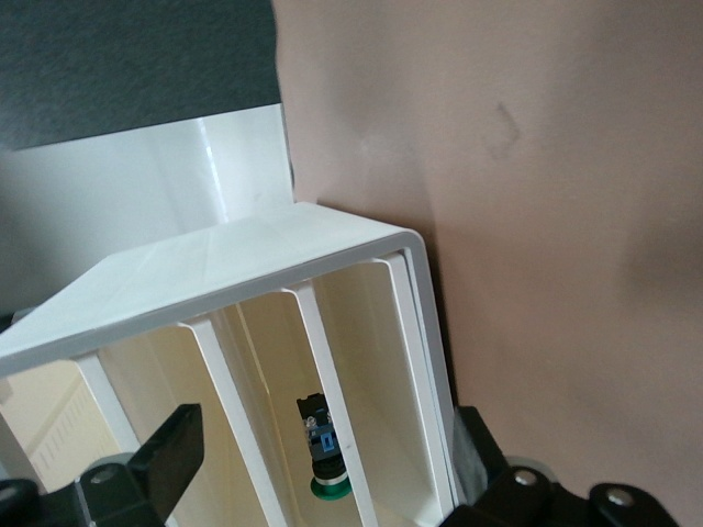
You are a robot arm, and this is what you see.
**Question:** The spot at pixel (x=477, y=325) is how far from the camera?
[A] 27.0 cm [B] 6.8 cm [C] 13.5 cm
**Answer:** A

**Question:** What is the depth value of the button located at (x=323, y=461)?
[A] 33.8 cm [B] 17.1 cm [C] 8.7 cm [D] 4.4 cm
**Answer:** A

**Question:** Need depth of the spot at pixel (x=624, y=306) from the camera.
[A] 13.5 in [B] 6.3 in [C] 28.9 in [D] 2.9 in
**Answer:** B

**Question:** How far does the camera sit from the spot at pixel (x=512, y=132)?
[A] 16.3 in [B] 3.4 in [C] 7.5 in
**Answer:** C

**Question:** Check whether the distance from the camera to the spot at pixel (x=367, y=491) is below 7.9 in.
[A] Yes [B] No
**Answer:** B

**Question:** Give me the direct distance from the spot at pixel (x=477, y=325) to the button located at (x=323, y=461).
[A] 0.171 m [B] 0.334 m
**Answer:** A

